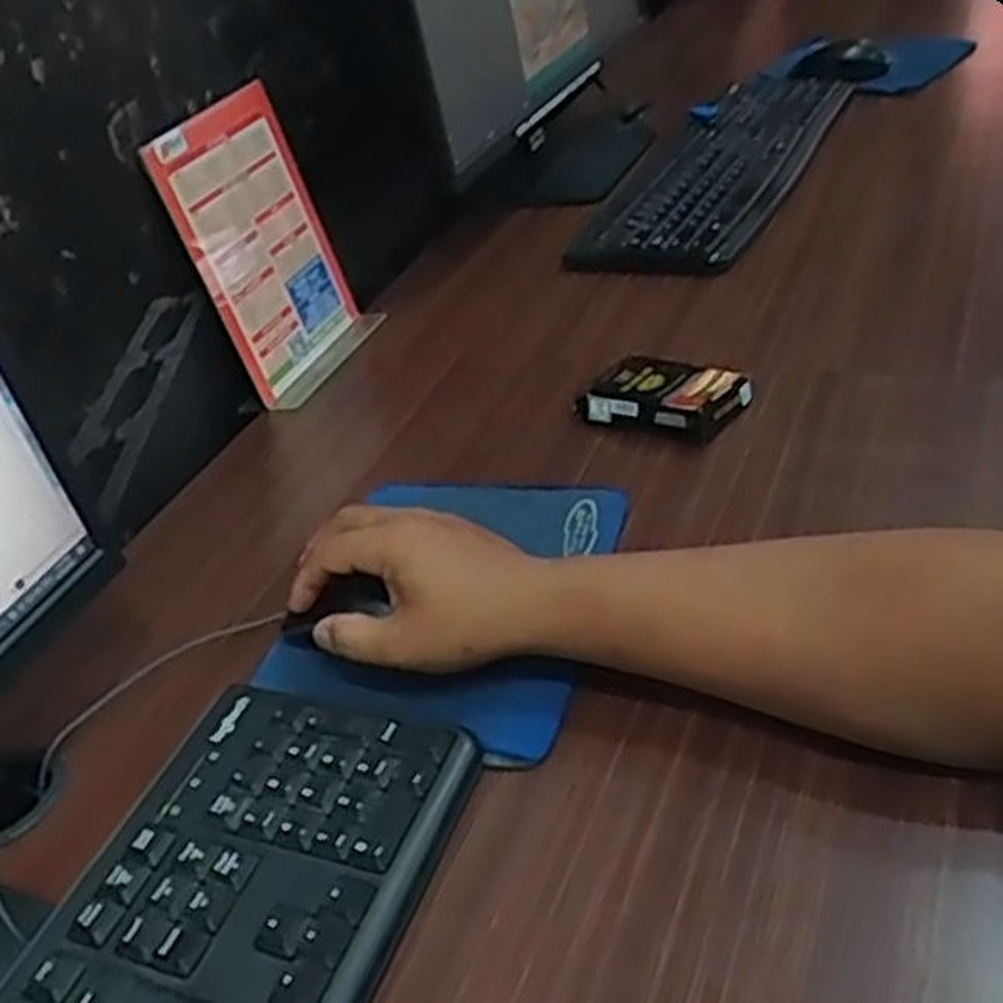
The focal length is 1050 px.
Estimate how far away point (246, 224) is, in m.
0.807
